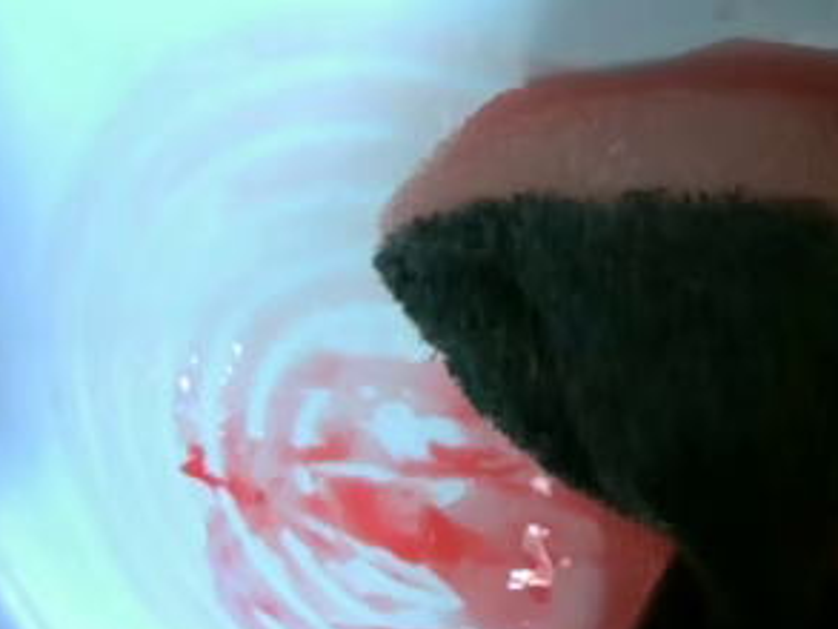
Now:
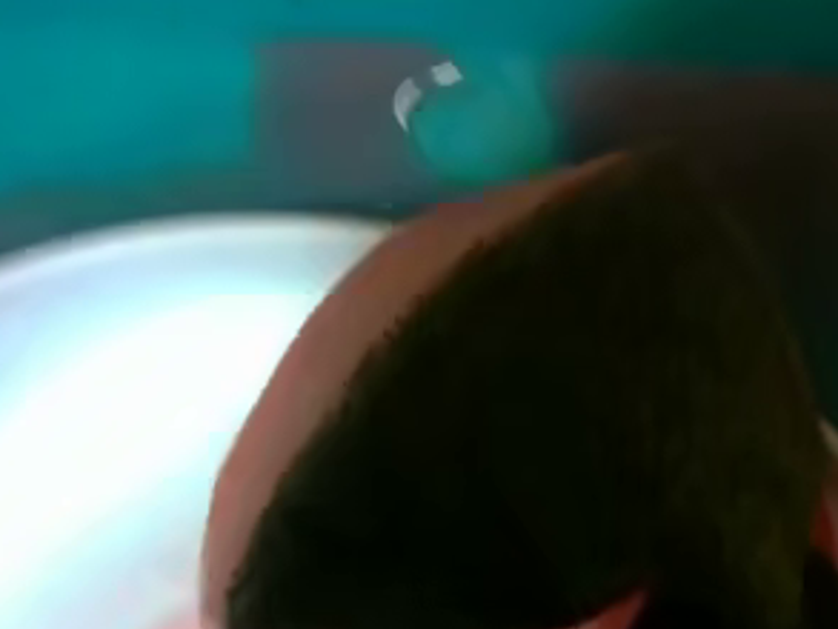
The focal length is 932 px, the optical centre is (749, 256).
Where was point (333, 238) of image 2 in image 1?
out of view
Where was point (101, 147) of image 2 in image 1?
out of view
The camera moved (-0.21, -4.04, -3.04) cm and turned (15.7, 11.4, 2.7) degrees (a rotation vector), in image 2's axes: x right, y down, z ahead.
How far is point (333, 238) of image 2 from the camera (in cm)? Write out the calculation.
Match in image 1: out of view, so can't triangulate
Estimated depth ≈ 10.2 cm
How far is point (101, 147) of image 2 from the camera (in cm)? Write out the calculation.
Match in image 1: out of view, so can't triangulate
Estimated depth ≈ 12.7 cm
